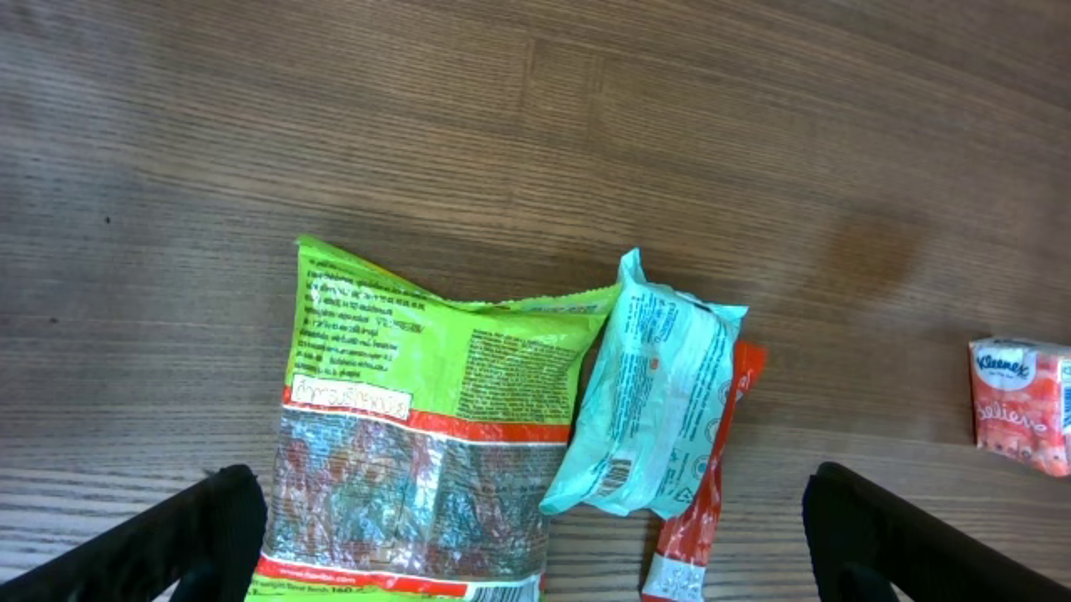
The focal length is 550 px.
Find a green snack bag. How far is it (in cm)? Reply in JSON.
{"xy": [429, 392], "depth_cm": 23.0}
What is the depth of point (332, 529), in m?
0.230
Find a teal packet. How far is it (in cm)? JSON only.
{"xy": [633, 467], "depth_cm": 24.8}
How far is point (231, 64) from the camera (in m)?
0.230
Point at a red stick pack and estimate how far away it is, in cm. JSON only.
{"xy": [686, 540], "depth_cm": 28.3}
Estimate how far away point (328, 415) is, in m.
0.229
